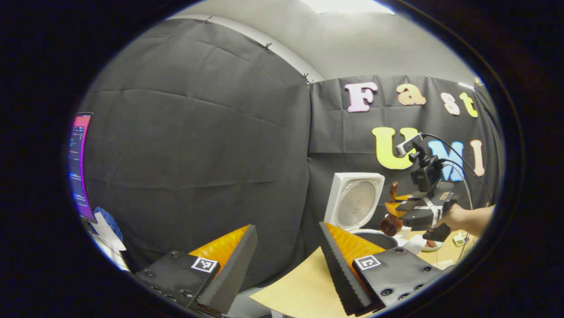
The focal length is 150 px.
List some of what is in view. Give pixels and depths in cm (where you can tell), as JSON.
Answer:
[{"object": "wooden table", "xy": [302, 293]}, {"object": "white rice cooker", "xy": [377, 234], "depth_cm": 39.3}, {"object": "wooden spoon", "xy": [392, 222]}, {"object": "small plate", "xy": [430, 244]}, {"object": "lit monitor", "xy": [78, 164]}]

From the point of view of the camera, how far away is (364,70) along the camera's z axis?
2208 mm

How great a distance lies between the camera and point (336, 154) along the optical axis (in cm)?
104.2

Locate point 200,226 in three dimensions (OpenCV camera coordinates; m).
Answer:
(-0.380, 0.354, 0.528)

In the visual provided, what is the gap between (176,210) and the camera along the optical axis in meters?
0.456

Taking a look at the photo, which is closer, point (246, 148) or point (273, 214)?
point (246, 148)

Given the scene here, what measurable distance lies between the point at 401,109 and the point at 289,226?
1.364 metres

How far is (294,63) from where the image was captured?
205.1cm

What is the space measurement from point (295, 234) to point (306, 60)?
3.361 m

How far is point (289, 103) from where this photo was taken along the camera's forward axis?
3.498ft

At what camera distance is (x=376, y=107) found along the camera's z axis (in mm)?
908

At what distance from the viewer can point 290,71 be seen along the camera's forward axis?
1089mm

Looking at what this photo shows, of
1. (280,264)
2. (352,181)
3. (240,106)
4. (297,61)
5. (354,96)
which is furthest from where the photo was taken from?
(297,61)

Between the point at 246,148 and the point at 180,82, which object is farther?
the point at 246,148

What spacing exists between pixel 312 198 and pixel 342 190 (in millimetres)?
706

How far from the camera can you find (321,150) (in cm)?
112.0

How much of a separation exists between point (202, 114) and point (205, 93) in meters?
0.123

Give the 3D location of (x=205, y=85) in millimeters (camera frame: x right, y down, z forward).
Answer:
(-367, -398, 543)
